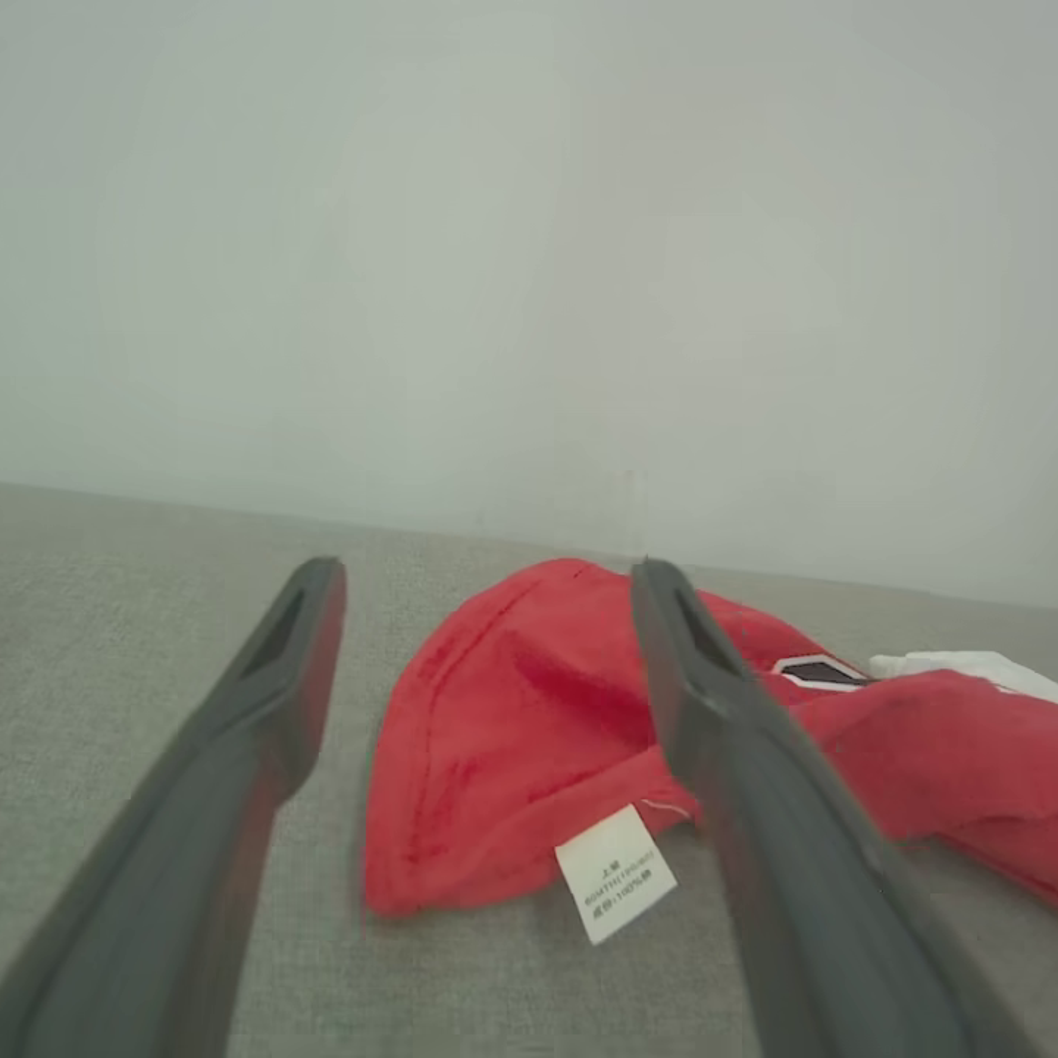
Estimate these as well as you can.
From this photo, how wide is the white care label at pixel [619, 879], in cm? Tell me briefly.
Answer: Measured across, the white care label at pixel [619, 879] comes to 2.6 cm.
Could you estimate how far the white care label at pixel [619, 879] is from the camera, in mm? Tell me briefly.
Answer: The camera sees the white care label at pixel [619, 879] at a depth of 186 mm.
